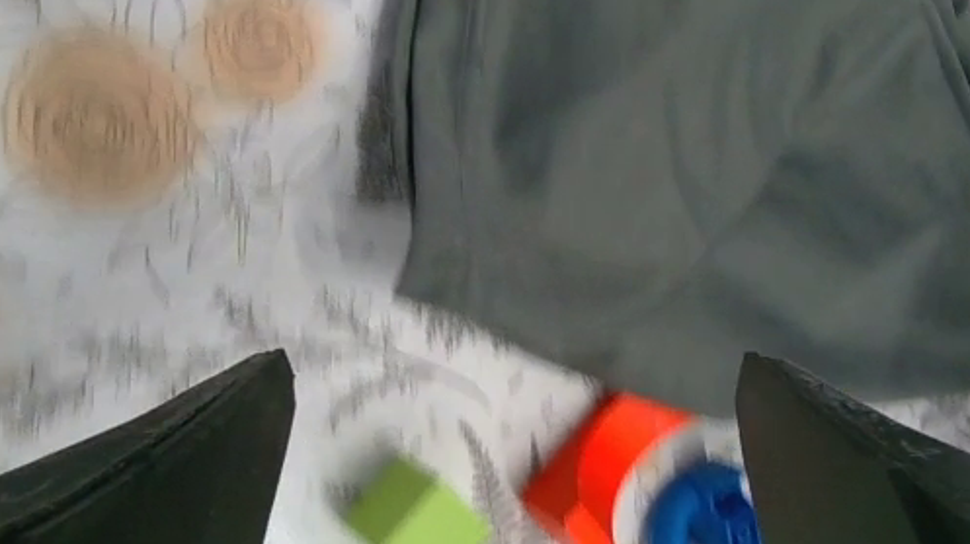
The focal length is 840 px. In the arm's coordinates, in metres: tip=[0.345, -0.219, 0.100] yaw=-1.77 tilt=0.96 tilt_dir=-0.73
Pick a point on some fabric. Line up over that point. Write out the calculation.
Fabric: at (709, 112)
Spot straight below the gripper: (323, 318)
Offset right in the picture ≈ 0.107 m
Offset up in the picture ≈ 0.056 m
Picture right, in the arm's axes = (cos(yaw), sin(yaw)) = (cos(-1.77), sin(-1.77)) = (-0.198, -0.980)
Picture up, in the arm's axes = (-sin(yaw), cos(yaw)) = (0.980, -0.198)
Move = offset right * picture right + offset up * picture up = 0.107 * (-0.198, -0.980) + 0.056 * (0.980, -0.198) = (0.034, -0.116) m
Goal = tip + move = (0.345, -0.219) + (0.034, -0.116) = (0.379, -0.335) m
Distance to move = sqrt(0.034^2 + (-0.116)^2) = 0.121 m
Lined up before moving (within 0.02 m)? 0.121 >= 0.02, so no
